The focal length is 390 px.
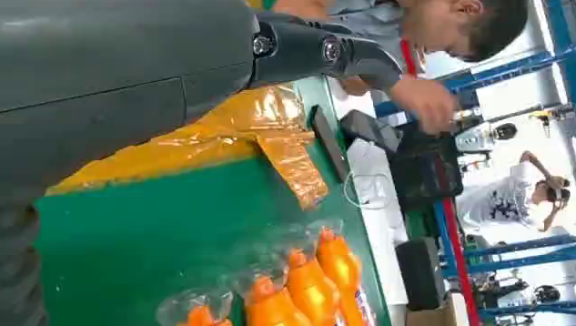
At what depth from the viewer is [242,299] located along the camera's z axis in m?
0.417

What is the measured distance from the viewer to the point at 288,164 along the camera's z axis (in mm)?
541

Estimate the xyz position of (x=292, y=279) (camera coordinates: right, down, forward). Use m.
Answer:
(0.006, 0.145, 0.486)

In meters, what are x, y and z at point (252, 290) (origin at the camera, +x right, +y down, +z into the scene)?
(-0.037, 0.133, 0.406)

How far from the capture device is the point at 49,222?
272mm

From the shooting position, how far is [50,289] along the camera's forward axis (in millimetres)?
260

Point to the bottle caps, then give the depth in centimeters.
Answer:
(264, 287), 40.8 centimeters

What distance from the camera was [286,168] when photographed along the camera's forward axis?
531 mm

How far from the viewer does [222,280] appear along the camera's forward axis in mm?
410

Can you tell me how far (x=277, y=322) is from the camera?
0.395 m

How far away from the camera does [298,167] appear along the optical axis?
559 mm
